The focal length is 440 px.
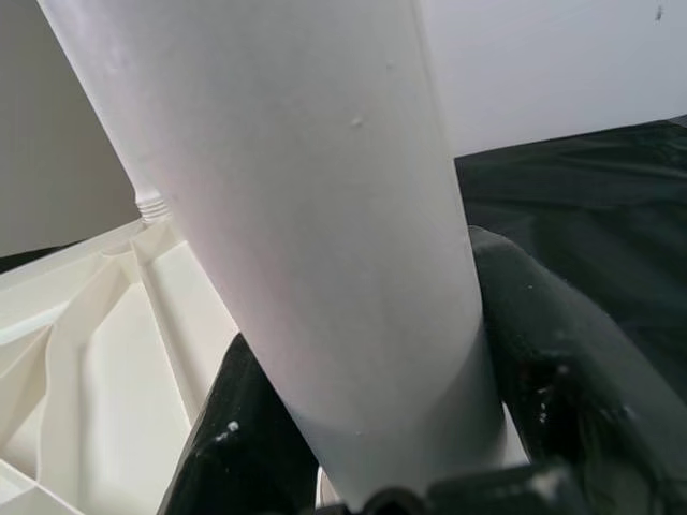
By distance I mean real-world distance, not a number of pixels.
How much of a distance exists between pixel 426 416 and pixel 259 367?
2.6 centimetres

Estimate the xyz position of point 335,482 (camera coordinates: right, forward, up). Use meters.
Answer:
(-0.002, 0.072, -0.038)

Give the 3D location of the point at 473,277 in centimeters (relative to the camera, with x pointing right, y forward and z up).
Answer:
(1.8, 6.2, -0.3)

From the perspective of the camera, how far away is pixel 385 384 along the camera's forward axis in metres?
0.057

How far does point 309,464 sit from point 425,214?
0.045 m

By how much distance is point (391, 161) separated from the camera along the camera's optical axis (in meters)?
0.054

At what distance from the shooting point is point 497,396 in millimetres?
67

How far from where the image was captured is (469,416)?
64mm

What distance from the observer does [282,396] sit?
6.3cm

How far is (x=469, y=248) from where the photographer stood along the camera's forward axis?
0.201 ft

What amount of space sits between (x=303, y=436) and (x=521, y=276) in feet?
0.136

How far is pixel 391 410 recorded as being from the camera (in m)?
0.060

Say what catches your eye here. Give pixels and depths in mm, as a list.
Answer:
- leg [312, 214]: 53 mm

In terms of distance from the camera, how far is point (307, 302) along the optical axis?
5.4cm
